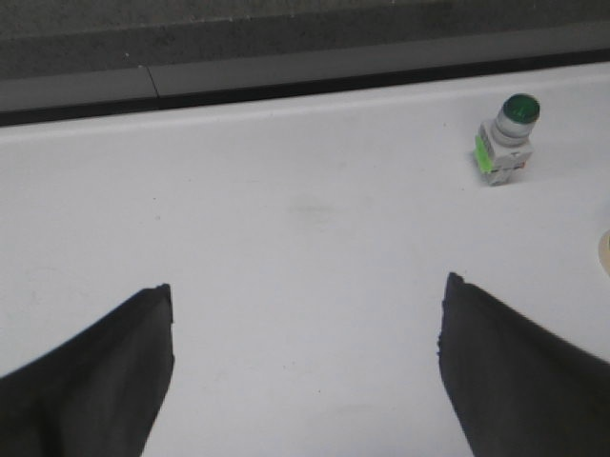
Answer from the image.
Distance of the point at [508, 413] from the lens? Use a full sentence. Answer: The point at [508, 413] lies at roughly 83 mm from the camera.
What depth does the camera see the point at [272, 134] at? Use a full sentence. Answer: The point at [272, 134] lies at roughly 433 mm from the camera.
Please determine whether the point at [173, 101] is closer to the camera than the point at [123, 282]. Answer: No
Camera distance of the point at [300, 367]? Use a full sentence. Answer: The image puts the point at [300, 367] at a depth of 327 mm.
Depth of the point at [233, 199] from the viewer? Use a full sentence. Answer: In camera coordinates, the point at [233, 199] has a depth of 398 mm.
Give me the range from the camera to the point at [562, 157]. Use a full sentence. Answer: The point at [562, 157] appears at a camera distance of 413 mm.
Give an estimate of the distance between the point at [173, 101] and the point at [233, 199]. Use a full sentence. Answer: Going straight from the point at [173, 101] to the point at [233, 199] covers 128 mm.
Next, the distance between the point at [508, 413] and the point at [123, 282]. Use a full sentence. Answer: From the point at [508, 413] to the point at [123, 282] it is 329 mm.
